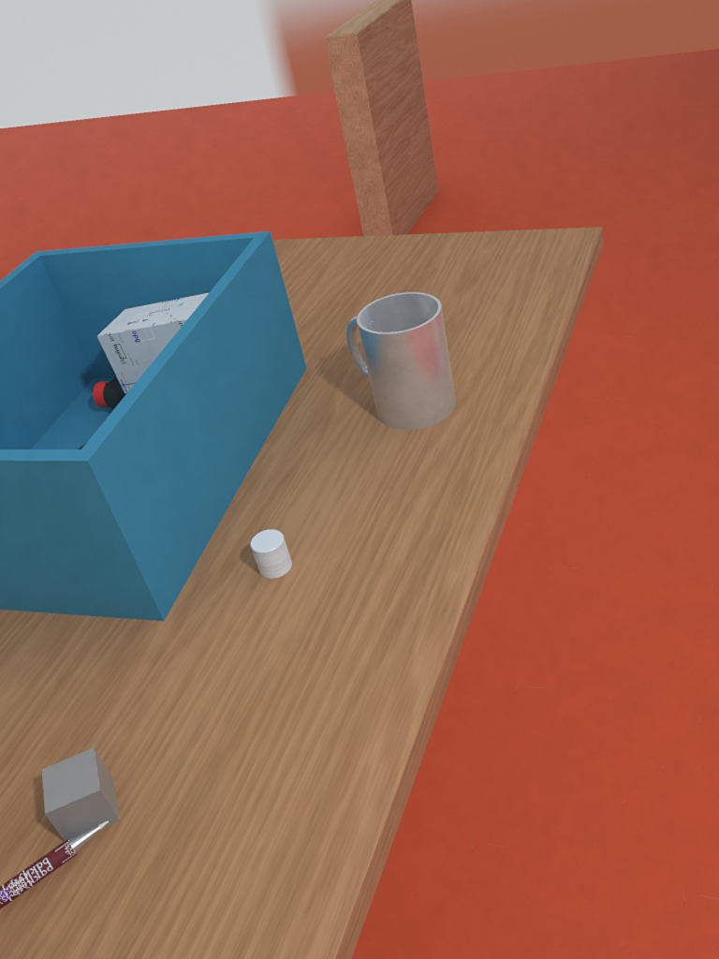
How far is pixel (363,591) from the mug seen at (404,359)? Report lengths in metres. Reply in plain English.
Measured point to point, pixel (363,591) and the mug seen at (404,359) are 0.243 m apart.

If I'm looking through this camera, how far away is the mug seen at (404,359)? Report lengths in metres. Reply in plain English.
The mug seen at (404,359) appears at a camera distance of 0.839 m.

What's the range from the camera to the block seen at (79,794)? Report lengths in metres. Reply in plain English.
The block seen at (79,794) lies at roughly 0.569 m from the camera.

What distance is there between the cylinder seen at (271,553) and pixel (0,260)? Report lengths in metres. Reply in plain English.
The Euclidean distance from the cylinder seen at (271,553) to pixel (0,260) measures 3.632 m.

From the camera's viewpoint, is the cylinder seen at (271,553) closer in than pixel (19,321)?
Yes

